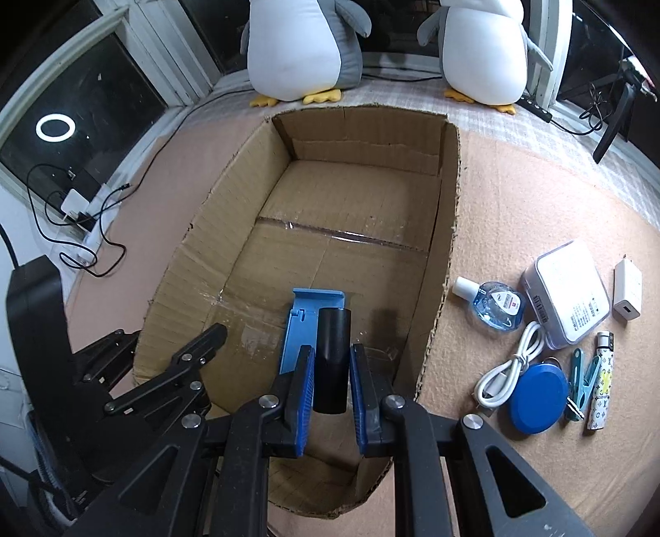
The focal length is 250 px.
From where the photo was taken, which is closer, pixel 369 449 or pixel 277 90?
pixel 369 449

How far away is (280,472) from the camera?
0.384 ft

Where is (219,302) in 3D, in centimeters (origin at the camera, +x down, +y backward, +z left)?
(1.3, -20.2, 9.5)

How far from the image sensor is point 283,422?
7.2cm

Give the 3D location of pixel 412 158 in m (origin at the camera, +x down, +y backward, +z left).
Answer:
(-0.111, -0.194, -0.070)

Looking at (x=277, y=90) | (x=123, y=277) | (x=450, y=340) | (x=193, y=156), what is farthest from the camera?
(x=193, y=156)

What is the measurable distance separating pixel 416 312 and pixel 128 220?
1.433 feet

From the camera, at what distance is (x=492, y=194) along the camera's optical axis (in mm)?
187

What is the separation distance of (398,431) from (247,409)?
0.159 feet

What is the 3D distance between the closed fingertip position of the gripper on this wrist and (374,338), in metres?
0.046

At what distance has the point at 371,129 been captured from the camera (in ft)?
0.606

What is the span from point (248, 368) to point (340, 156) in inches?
7.99

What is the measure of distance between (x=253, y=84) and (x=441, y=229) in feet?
1.238

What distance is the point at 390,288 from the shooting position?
17.5 cm

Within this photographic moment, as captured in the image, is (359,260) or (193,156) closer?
(359,260)

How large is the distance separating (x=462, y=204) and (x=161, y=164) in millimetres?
469

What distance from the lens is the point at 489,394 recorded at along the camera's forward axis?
12.9 cm

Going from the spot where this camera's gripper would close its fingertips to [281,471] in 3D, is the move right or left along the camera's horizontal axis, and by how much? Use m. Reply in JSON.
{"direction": "left", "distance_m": 0.030}

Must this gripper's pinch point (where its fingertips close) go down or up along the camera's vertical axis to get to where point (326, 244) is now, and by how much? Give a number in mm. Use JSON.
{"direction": "up", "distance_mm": 70}

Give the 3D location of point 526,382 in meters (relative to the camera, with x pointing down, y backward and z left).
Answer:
(0.062, -0.120, -0.127)

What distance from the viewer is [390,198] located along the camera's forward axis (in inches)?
7.80

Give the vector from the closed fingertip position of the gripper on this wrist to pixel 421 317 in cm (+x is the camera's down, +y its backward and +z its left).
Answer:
(-2.0, -0.5, -4.9)

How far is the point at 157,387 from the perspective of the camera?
111 mm

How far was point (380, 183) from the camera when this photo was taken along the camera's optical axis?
206 mm

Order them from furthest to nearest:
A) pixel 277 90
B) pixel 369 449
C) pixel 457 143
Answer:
pixel 277 90 → pixel 457 143 → pixel 369 449

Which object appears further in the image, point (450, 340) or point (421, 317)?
point (450, 340)

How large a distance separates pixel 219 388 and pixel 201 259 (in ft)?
0.337
